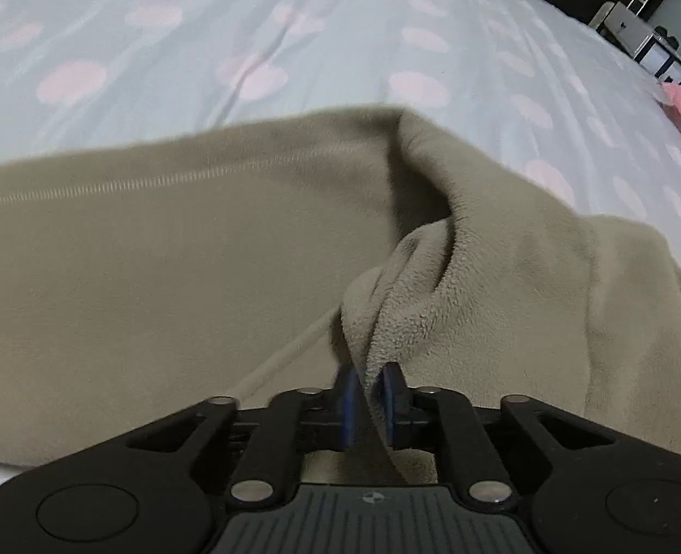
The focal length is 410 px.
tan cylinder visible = false
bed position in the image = <262, 38>
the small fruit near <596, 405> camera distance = not in the image
